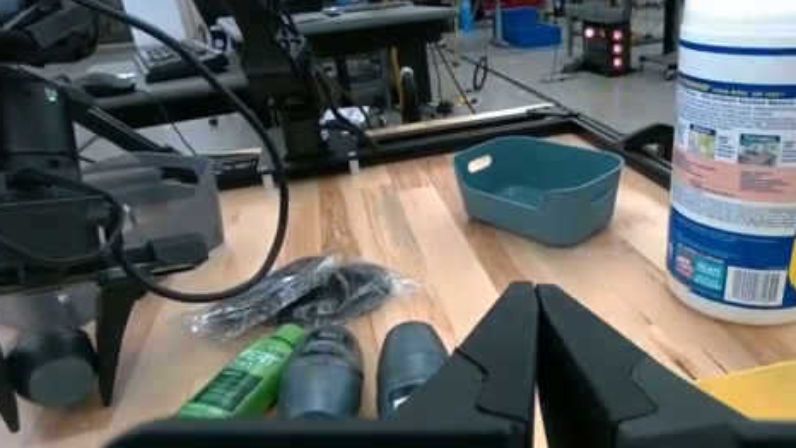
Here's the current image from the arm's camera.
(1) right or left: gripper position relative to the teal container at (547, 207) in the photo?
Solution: Left.
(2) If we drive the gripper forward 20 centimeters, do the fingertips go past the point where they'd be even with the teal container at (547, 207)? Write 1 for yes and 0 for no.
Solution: 0
